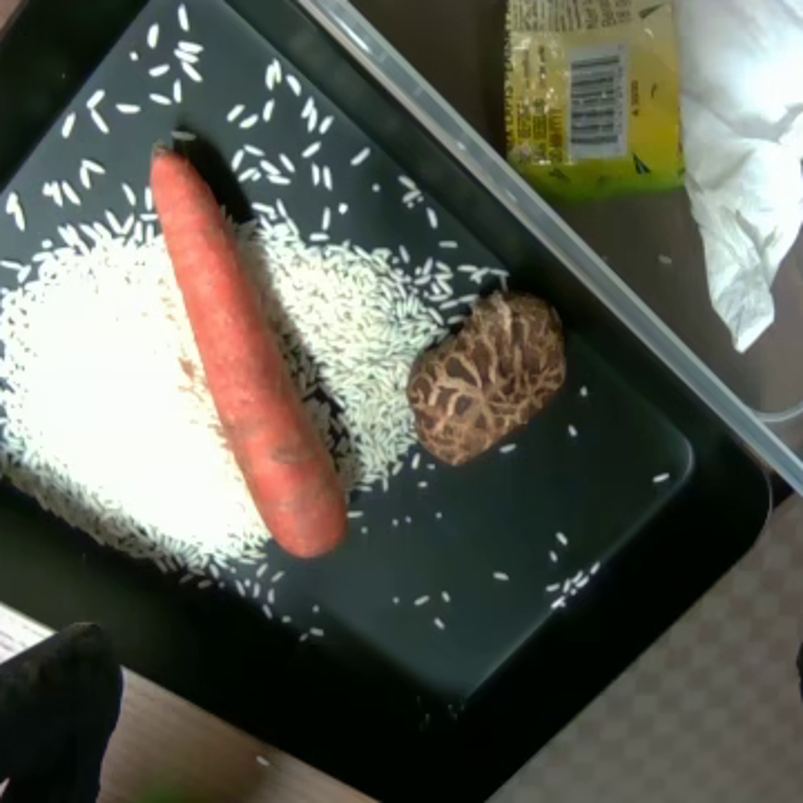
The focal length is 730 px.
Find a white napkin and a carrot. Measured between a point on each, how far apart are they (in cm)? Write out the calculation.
White napkin: at (759, 112), depth ≈ 22.5 cm
Carrot: at (246, 355), depth ≈ 22.0 cm
Gap in the image plane ≈ 17.6 cm
Depth gap = 22.5 - 22.0 = 0.5 cm
Straight-line distance = √(gap in the image plane² + depth gap²) = √(17.6² + 0.5²) = 17.6 cm
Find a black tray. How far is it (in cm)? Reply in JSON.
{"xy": [639, 482], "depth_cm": 29.1}
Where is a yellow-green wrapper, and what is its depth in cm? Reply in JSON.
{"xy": [592, 90], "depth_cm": 20.9}
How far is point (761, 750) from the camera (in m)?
0.36
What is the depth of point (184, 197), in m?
0.21
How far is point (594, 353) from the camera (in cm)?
26.7
